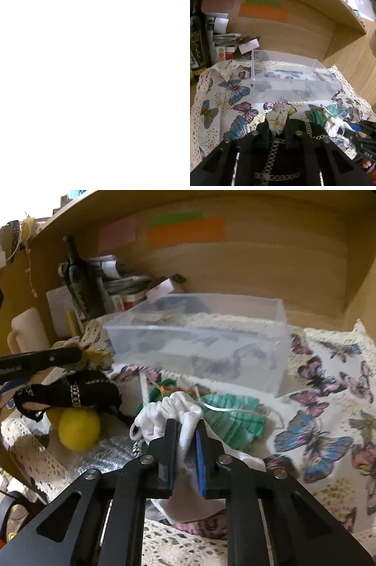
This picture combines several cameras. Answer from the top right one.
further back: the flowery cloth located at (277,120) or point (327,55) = point (327,55)
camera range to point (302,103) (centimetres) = 24.4
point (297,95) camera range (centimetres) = 22.2
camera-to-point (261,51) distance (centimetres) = 26.2
